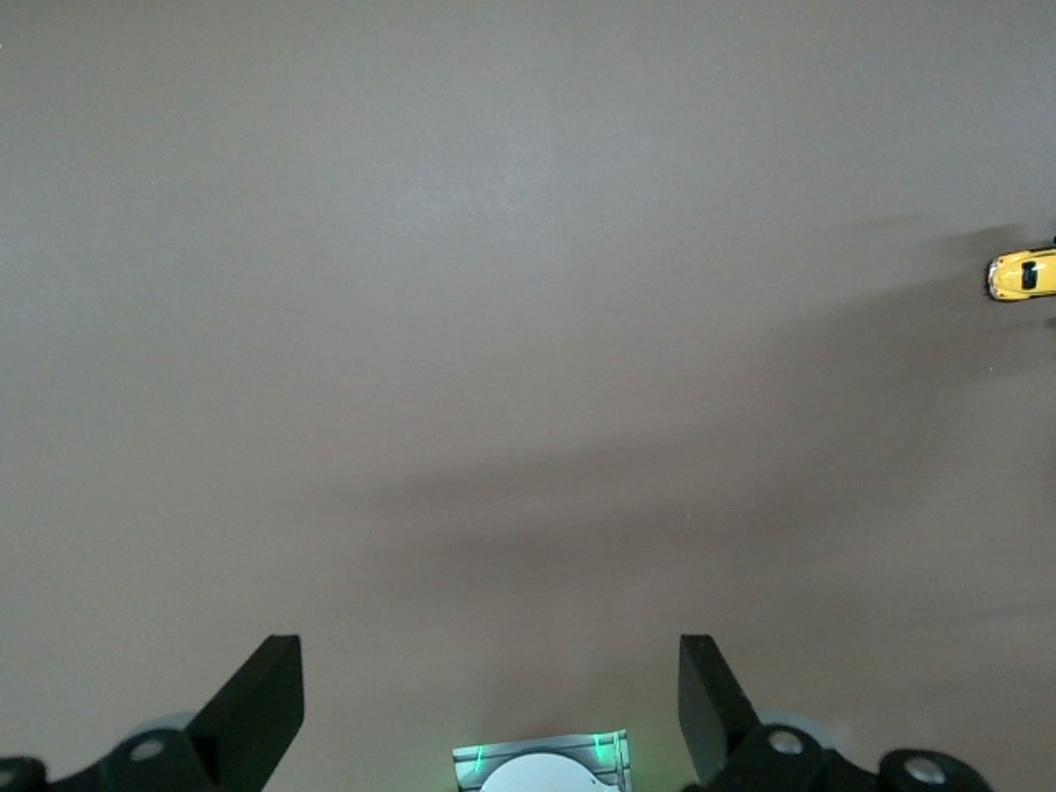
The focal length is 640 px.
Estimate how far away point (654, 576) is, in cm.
67.6
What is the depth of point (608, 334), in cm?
63.0
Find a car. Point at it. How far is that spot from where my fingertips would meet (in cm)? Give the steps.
Where the fingertips would meet: pixel (492, 645), depth ~ 16.4 cm
Car: pixel (1020, 273), depth ~ 59.6 cm
Forward = object depth - fingertip depth = 59.6 - 16.4 = 43.2 cm
Right of the fingertips ~ 46.9 cm
Down from the fingertips ~ -18.5 cm
Straight-line distance = sqrt(forward**2 + right**2 + down**2) = sqrt(43.2**2 + 46.9**2 + (-18.5)**2) = 66.4 cm
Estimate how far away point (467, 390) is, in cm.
63.7
